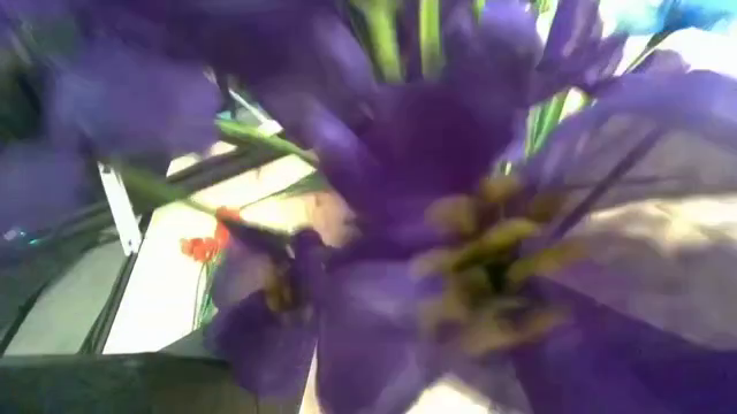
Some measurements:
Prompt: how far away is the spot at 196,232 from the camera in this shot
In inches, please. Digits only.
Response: 21.3

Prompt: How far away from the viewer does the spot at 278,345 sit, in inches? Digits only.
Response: 2.8

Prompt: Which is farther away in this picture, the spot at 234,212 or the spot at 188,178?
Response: spot at 188,178

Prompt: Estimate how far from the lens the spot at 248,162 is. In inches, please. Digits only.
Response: 25.7

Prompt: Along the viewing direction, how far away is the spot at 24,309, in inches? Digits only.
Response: 20.3

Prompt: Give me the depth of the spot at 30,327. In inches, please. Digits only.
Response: 19.0

